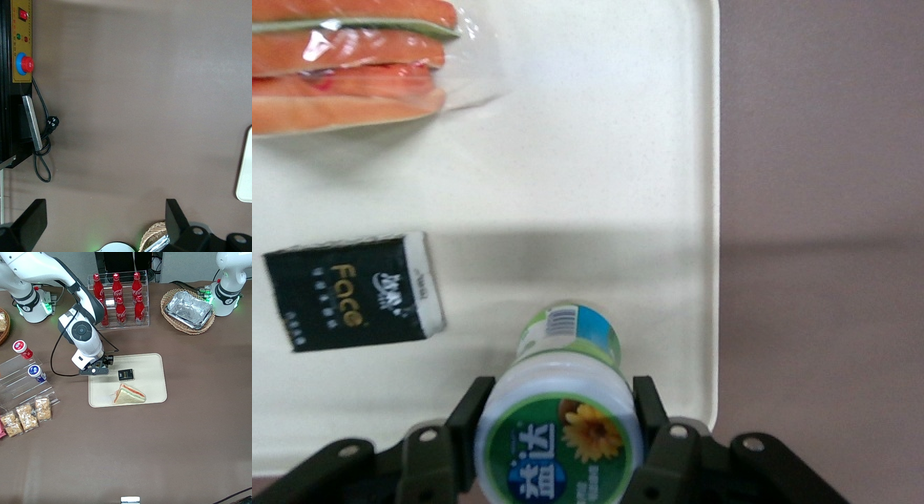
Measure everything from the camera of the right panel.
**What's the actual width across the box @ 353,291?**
~5.1 cm

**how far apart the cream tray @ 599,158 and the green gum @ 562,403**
~12.8 cm

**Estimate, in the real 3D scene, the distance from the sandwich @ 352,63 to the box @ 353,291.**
~10.4 cm

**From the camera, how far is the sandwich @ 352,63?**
~15.0 cm

